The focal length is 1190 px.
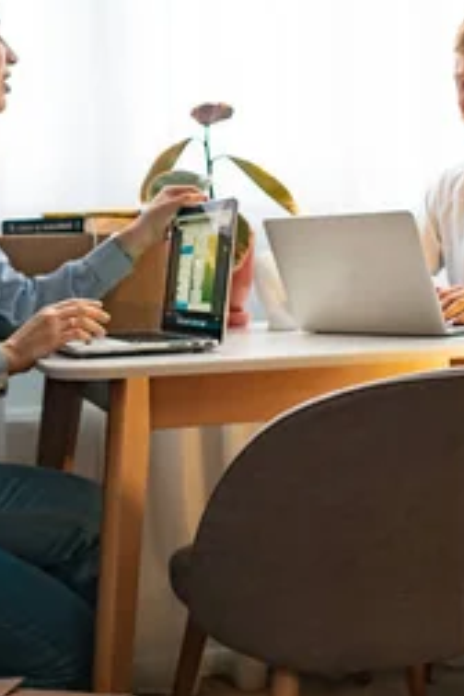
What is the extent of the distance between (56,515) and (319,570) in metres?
0.55

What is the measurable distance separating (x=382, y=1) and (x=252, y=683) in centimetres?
146

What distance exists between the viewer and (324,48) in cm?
256

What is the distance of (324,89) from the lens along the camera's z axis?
2565mm

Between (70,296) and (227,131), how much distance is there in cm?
73

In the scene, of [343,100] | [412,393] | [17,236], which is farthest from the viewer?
[343,100]

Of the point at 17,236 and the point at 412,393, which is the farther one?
the point at 17,236

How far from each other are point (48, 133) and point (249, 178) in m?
0.43

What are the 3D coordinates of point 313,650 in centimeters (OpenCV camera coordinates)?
(9, 33, 137)

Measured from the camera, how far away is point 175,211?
6.37 feet

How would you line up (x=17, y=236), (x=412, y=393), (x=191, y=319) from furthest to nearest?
(x=17, y=236), (x=191, y=319), (x=412, y=393)

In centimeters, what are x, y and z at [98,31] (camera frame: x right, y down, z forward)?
(-28, -65, 241)

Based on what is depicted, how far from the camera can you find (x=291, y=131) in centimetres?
255

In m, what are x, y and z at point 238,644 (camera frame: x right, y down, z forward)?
(0.01, 0.33, 1.42)

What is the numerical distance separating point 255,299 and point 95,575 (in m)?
0.95

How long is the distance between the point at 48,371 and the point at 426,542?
495 millimetres

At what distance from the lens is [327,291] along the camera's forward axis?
185 centimetres

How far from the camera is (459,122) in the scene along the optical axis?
2667 millimetres

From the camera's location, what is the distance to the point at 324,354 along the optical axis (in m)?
1.52

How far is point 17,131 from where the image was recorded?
2401 millimetres

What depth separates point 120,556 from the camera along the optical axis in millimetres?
1553

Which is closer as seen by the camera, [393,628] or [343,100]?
[393,628]

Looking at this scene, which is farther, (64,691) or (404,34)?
(404,34)
